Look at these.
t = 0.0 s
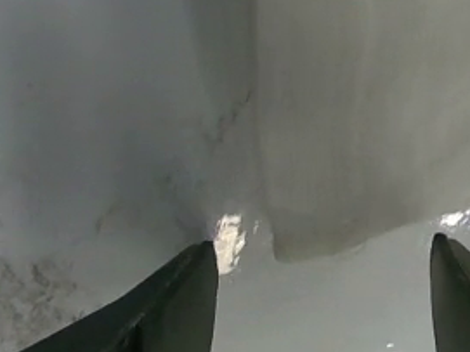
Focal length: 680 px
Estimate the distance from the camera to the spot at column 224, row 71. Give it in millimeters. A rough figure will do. Around 137 millimeters.
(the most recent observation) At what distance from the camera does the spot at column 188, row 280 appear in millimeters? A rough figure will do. Around 123 millimeters.
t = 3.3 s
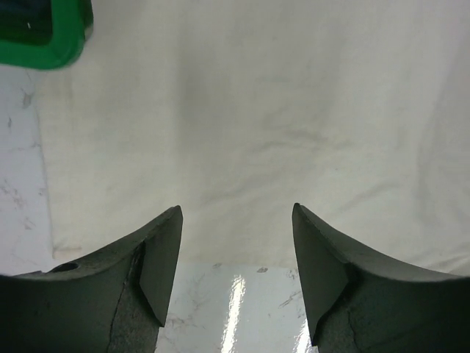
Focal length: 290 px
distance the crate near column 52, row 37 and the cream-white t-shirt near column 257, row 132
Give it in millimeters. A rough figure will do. Around 147 millimeters.
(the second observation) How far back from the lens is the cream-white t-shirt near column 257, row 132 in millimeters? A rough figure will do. Around 236 millimeters.
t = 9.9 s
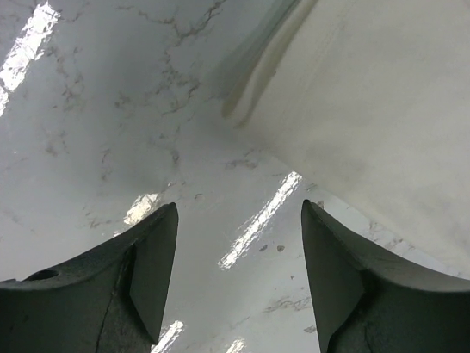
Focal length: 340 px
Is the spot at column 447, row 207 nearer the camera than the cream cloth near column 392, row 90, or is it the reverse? The cream cloth near column 392, row 90.
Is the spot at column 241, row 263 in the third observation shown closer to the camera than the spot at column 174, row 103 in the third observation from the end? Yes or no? No.
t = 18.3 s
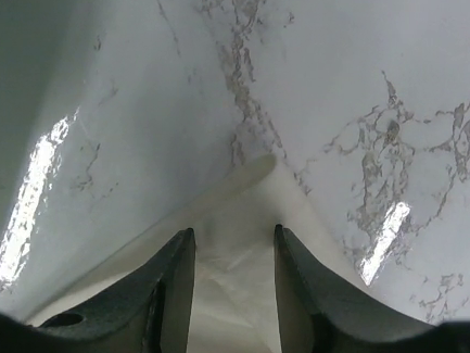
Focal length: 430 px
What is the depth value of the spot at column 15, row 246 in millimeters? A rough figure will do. Around 153 millimeters.
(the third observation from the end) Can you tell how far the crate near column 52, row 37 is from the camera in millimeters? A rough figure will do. Around 139 millimeters.
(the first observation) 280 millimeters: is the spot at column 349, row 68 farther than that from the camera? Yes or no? No.
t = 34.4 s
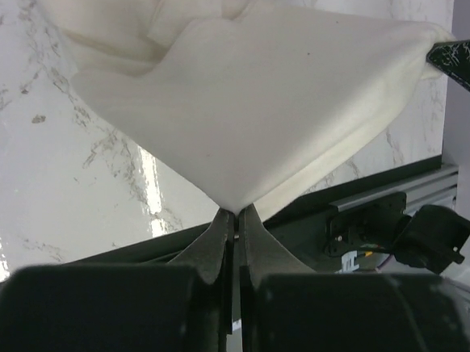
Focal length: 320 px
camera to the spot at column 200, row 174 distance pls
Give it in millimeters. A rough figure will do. Around 172 millimeters.
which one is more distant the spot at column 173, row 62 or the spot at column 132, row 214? The spot at column 132, row 214.
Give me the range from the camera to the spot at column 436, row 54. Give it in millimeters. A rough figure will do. Around 227 millimeters.
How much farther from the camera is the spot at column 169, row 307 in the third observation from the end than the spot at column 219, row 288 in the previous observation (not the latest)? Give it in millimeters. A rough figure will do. 26 millimeters.
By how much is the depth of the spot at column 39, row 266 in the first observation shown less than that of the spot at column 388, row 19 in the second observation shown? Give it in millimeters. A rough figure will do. 75 millimeters.
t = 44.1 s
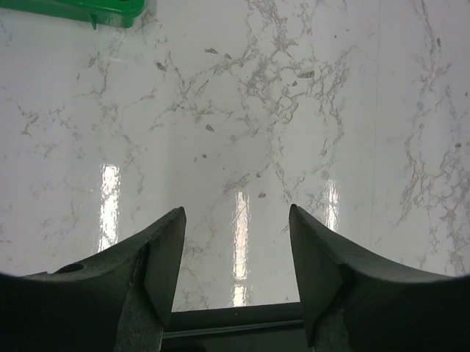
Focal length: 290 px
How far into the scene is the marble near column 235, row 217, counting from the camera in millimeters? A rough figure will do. Around 351 millimeters.
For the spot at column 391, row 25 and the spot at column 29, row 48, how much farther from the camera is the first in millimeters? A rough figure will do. Around 124 millimeters.
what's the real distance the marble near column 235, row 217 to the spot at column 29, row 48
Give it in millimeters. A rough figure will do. Around 282 millimeters.
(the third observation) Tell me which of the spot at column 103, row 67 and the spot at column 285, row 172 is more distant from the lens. The spot at column 285, row 172.
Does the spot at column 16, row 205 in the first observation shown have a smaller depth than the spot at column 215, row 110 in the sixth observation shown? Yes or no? Yes.
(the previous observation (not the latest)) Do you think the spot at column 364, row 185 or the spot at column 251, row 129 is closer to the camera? The spot at column 251, row 129.
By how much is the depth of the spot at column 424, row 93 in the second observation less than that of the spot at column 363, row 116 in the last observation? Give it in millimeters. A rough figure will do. 152 millimeters.
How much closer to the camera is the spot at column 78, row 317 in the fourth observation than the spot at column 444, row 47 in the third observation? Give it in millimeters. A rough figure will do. 107 millimeters.
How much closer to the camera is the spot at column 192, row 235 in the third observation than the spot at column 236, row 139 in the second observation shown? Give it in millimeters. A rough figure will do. 56 millimeters.
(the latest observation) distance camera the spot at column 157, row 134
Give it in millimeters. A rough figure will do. Around 324 millimeters.
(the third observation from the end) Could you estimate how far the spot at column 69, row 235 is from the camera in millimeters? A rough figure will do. Around 155 millimeters.
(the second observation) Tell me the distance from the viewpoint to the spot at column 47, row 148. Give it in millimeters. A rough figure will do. Around 213 millimeters.
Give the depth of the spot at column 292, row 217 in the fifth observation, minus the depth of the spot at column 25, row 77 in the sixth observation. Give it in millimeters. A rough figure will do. 171 millimeters.
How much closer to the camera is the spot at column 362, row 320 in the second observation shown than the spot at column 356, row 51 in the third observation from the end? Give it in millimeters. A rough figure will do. 89 millimeters.
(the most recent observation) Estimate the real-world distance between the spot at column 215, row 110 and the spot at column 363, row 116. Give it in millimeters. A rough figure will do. Around 211 millimeters.
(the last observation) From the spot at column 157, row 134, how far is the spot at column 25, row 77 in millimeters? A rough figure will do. Around 139 millimeters.
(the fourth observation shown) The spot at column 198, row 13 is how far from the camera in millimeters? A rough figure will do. Around 143 millimeters.
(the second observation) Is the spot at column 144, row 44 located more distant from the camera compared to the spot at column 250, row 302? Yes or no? No.
